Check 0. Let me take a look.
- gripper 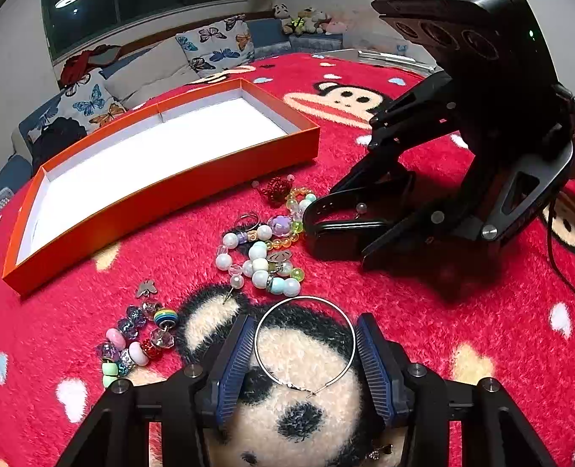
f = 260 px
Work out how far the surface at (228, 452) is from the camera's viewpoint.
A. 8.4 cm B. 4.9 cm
A
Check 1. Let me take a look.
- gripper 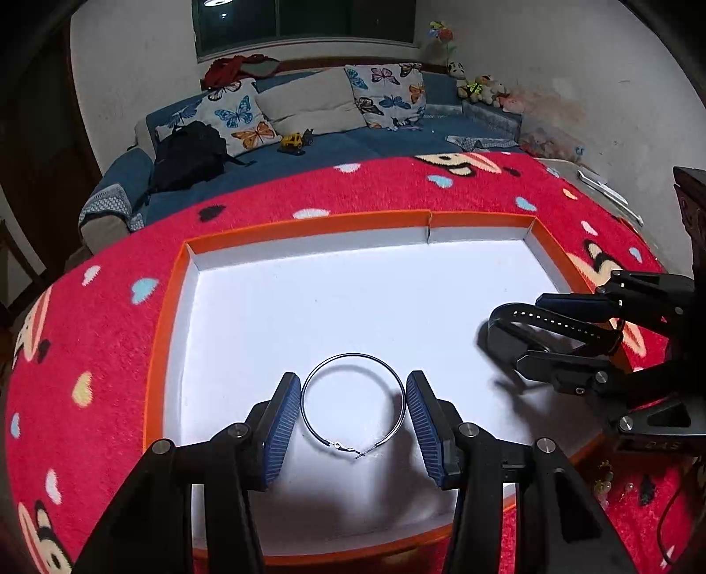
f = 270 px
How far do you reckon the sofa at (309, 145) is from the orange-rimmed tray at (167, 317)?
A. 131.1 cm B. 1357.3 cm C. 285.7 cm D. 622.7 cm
A
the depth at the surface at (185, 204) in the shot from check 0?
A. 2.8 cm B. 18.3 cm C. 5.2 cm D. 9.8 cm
B
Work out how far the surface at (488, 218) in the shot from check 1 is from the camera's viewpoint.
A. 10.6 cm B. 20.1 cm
B
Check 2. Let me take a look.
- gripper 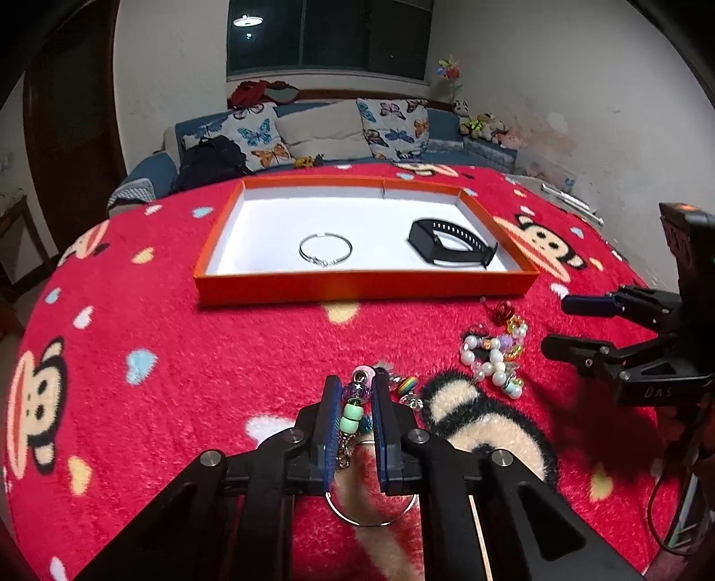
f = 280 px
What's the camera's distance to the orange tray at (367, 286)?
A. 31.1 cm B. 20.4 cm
B
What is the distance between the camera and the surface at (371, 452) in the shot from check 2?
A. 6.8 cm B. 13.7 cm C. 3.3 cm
B
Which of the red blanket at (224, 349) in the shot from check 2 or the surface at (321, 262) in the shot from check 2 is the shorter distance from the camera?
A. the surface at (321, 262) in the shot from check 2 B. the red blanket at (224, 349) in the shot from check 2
B
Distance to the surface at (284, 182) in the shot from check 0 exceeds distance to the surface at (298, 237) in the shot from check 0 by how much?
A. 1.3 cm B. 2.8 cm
B
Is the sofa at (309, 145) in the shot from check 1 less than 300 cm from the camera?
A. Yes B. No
A
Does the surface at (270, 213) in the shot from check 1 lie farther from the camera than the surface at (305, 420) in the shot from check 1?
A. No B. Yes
B
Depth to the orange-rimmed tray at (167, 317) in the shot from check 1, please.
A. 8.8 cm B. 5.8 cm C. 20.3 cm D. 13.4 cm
D
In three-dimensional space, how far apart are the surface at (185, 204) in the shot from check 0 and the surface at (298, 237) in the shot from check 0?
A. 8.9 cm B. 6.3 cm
A
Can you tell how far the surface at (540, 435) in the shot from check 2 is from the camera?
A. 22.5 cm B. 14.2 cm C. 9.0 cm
B
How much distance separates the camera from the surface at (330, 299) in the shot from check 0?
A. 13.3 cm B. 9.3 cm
A
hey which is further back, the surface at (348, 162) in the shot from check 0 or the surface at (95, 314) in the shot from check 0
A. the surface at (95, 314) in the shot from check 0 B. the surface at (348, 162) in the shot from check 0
B
